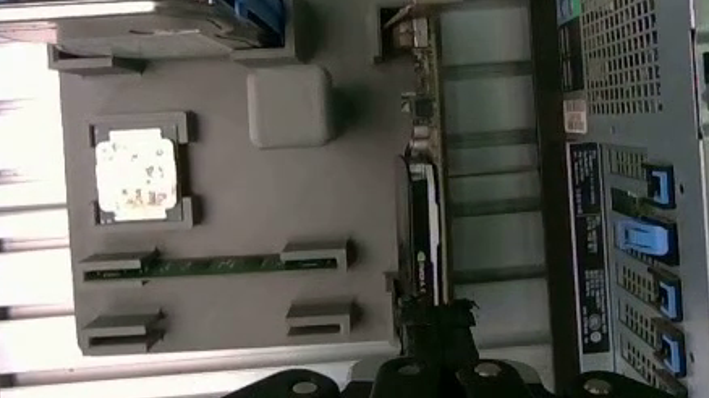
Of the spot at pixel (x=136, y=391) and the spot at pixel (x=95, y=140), the spot at pixel (x=136, y=391) is lower.
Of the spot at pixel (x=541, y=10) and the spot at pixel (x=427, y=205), the spot at pixel (x=541, y=10) is lower.
